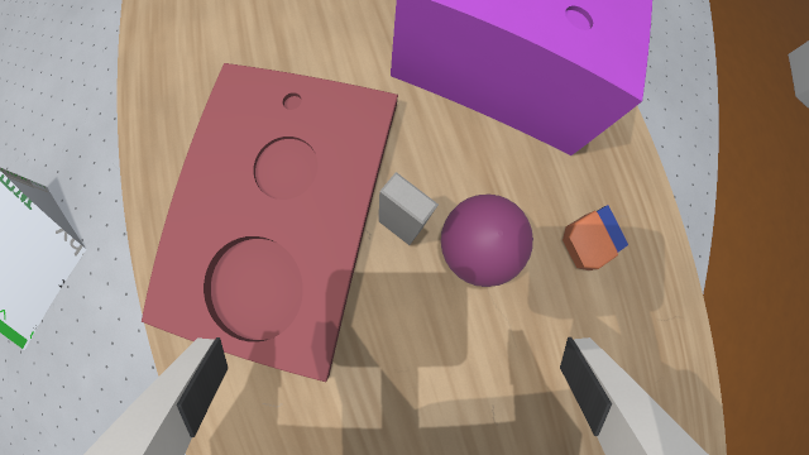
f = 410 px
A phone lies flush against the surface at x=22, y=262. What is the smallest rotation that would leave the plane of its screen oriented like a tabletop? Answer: 40°
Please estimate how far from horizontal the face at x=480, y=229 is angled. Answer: 23°
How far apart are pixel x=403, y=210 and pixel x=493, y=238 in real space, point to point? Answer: 3.9 centimeters
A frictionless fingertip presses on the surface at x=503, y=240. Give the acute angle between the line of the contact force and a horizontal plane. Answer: 81°
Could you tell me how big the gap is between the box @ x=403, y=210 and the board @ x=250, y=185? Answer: 0.6 centimeters
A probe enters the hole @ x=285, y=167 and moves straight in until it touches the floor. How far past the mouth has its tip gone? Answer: 0.3 centimeters
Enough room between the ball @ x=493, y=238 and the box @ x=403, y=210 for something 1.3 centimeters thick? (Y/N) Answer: N
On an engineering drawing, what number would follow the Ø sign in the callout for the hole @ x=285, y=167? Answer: 3.1 centimeters
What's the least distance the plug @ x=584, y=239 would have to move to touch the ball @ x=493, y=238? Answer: 2.6 centimeters
